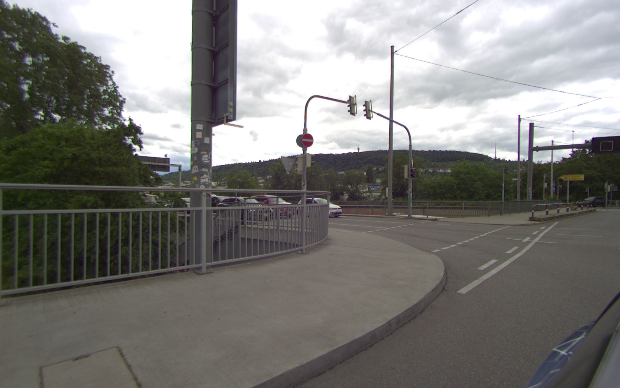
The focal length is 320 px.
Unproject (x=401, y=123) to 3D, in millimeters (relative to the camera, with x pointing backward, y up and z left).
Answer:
(-20350, 4061, -6049)

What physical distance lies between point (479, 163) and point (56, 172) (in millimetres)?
66370

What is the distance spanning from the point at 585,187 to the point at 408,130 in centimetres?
6091

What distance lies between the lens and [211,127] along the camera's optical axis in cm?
549

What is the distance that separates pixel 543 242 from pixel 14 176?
1912 cm

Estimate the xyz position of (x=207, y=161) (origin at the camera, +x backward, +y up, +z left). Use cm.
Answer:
(-548, 47, 168)

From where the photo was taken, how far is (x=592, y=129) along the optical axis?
2584cm

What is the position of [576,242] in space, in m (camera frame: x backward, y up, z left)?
(-10.72, -1.66, -9.05)

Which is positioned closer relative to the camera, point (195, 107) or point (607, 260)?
point (195, 107)

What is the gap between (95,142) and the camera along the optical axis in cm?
1226

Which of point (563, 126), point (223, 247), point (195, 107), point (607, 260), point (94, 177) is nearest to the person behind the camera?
point (195, 107)

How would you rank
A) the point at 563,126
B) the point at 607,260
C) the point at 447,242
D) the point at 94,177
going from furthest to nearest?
the point at 563,126, the point at 94,177, the point at 447,242, the point at 607,260

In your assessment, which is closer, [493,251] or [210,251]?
[493,251]

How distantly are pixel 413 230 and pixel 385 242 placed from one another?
18.5 ft

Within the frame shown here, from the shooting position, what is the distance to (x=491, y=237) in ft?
39.2

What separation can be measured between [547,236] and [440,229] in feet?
12.4

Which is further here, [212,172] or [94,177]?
[94,177]

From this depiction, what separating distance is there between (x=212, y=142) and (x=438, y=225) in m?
13.5

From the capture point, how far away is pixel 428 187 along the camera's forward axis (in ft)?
221

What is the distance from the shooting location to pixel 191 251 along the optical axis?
18.9 metres

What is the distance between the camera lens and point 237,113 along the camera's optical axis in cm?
531

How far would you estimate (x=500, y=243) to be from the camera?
407 inches

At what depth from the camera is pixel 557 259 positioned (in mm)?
7763
